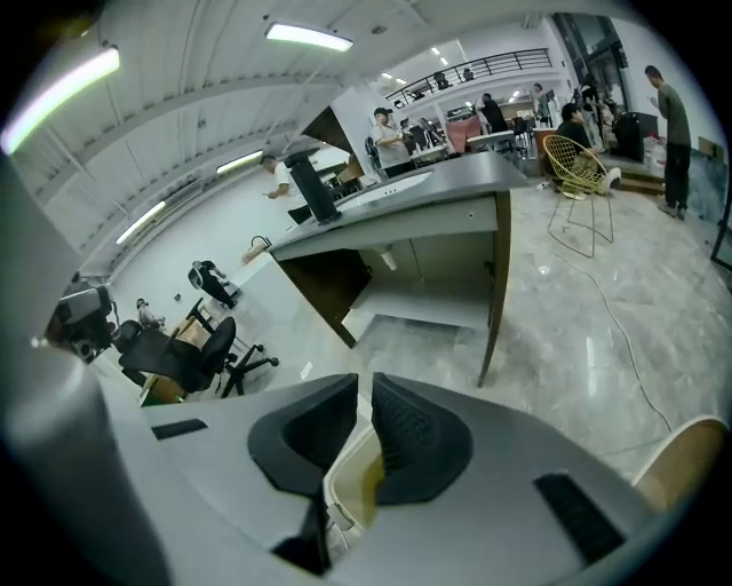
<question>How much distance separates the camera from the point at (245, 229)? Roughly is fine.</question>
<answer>Approximately 4.1m</answer>
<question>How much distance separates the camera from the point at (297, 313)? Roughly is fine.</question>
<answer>Approximately 1.7m</answer>
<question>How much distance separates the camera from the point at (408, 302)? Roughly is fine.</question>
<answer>Approximately 0.9m</answer>
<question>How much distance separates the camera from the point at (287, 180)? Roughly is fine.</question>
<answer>Approximately 1.7m</answer>
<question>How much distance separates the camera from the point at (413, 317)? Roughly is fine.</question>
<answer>Approximately 0.8m</answer>
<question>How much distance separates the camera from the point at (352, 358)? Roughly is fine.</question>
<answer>Approximately 1.0m</answer>
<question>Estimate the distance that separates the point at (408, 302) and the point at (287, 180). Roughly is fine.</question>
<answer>Approximately 1.9m</answer>
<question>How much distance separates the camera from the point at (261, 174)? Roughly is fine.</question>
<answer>Approximately 4.0m</answer>
